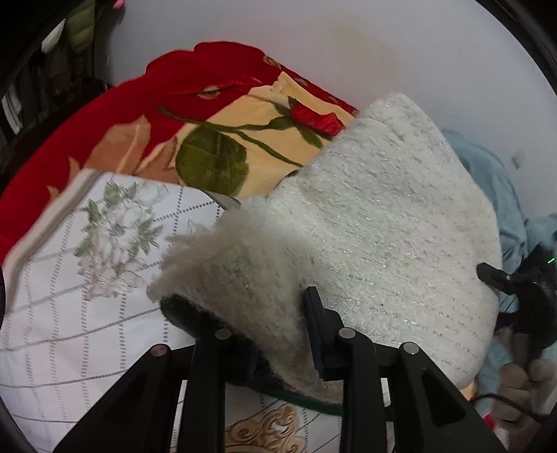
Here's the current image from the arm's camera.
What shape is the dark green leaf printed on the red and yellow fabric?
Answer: Rounded oval
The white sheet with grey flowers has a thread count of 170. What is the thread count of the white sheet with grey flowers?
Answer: The white sheet with grey flowers has a thread count of 170.
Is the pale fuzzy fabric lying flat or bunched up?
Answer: Bunched up
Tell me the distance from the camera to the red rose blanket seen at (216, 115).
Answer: 39.3 cm.
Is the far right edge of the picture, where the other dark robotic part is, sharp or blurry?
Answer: The dark part at the far right edge looks blurry.
